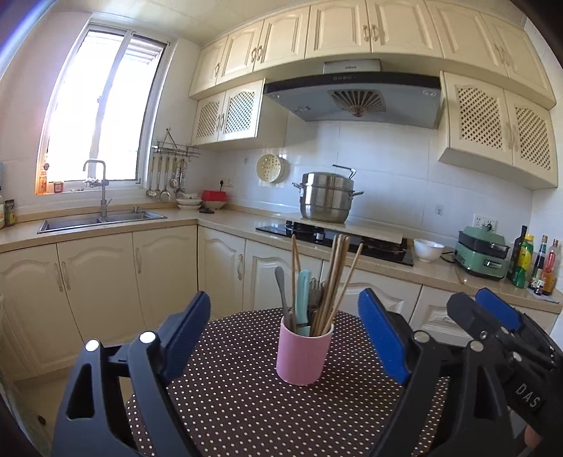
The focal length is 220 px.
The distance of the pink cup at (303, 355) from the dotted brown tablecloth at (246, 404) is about 0.118 m.
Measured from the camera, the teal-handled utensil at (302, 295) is 0.339 m away.
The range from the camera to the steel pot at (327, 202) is 1.037 m.
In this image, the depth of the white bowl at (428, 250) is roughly 0.756 m.
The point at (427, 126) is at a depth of 0.940 m.
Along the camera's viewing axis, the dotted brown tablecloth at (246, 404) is 0.243 m out.
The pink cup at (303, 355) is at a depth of 0.280 m.
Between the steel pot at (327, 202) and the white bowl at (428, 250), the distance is 0.530 m.
